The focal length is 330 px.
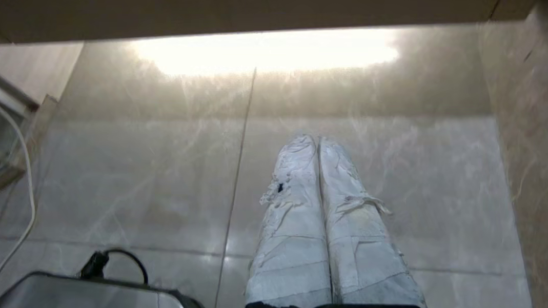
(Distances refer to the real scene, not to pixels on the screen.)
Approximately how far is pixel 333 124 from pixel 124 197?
0.520m

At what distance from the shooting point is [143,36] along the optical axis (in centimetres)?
71.5

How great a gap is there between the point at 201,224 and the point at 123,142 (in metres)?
0.326

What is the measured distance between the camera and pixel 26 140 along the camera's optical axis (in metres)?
0.881

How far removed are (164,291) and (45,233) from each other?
1.707 ft

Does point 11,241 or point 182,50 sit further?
point 182,50

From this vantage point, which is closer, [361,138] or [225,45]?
[361,138]

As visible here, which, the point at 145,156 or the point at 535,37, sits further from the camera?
the point at 145,156

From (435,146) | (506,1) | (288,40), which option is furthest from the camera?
(288,40)

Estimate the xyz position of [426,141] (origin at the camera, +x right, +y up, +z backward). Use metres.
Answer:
(0.335, 0.028, -0.710)

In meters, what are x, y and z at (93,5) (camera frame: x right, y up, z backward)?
(-0.347, 0.286, -0.657)

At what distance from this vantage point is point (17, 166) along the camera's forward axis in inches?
33.29

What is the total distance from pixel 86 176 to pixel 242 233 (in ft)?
1.429

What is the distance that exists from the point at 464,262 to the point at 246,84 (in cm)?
63.6

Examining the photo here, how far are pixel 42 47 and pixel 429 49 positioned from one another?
101.8 centimetres

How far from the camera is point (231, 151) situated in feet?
2.584

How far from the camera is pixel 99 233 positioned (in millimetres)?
750

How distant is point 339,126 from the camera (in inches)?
30.17

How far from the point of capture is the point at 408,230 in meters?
0.630

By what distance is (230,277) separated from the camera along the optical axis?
65.2cm

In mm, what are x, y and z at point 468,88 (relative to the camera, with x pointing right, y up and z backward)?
(455, 152, -753)

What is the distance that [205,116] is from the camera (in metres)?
0.851

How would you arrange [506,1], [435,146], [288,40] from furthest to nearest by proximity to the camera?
1. [288,40]
2. [435,146]
3. [506,1]
